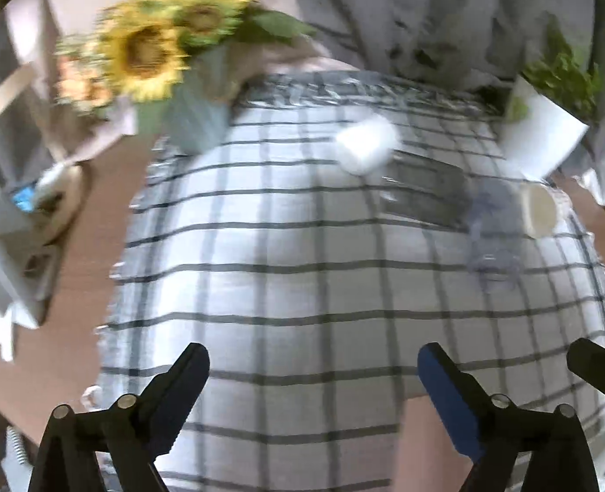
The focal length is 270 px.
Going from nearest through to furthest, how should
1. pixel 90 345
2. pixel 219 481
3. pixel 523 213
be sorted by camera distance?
pixel 219 481
pixel 90 345
pixel 523 213

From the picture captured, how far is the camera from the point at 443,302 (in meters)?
0.24

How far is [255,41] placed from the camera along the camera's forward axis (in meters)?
0.35

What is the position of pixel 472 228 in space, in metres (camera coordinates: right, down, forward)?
(0.174, -0.021, 0.238)

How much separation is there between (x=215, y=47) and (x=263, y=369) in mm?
361

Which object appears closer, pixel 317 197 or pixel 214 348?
pixel 214 348

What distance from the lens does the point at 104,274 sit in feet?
0.94

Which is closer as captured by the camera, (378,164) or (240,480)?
(240,480)

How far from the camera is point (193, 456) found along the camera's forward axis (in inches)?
6.85

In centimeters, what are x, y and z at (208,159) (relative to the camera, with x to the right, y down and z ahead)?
(-13.9, -13.0, 37.2)

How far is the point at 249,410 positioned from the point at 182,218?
235 millimetres

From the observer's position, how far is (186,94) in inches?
10.95

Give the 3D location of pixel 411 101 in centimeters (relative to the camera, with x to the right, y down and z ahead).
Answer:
(19.4, -27.0, 41.7)

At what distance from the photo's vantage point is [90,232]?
12.95 inches

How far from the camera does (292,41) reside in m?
0.35

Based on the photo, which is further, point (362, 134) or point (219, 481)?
point (362, 134)

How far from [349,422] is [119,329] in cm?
25.9

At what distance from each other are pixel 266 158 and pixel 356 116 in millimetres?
174

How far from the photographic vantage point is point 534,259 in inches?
10.03

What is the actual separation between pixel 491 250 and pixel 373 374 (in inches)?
6.26

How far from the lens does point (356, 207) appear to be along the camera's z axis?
306 millimetres

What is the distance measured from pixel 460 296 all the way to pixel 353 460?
0.19 meters

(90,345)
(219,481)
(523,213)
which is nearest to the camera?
(219,481)
